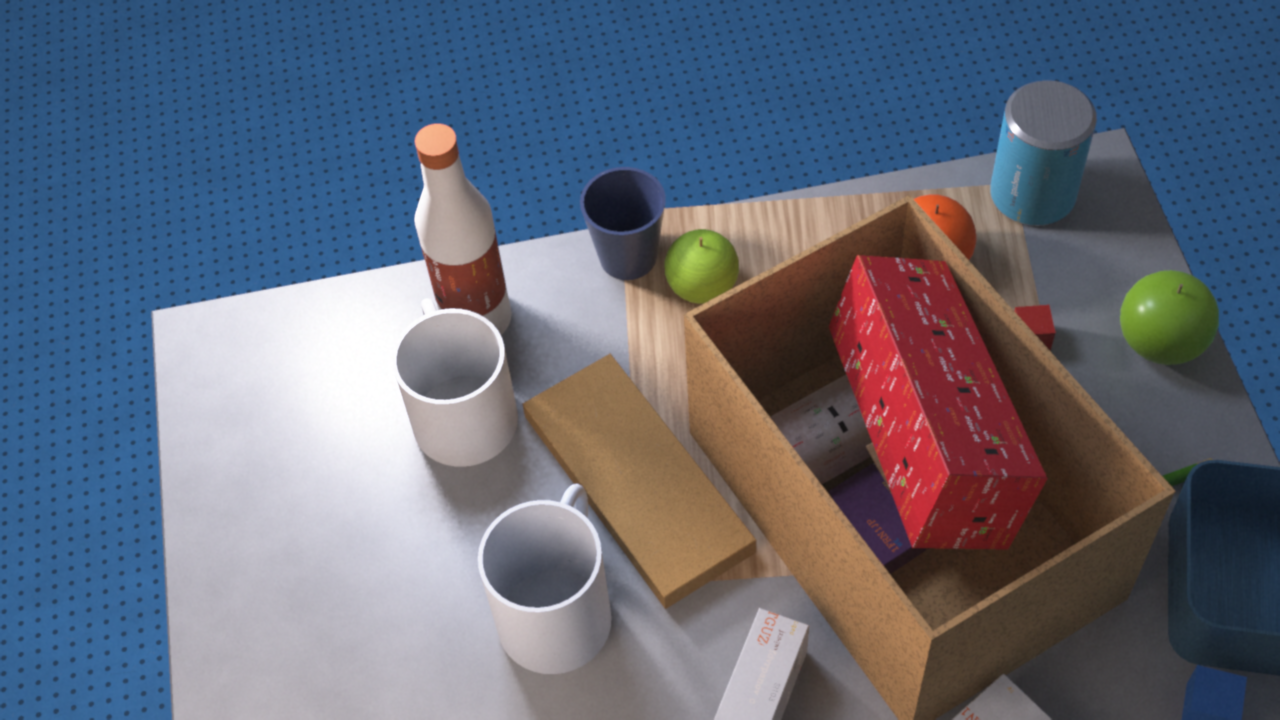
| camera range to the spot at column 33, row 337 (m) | 2.39 |
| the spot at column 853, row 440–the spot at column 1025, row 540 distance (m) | 0.15 |
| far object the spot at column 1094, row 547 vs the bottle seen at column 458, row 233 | bottle seen at column 458, row 233 |
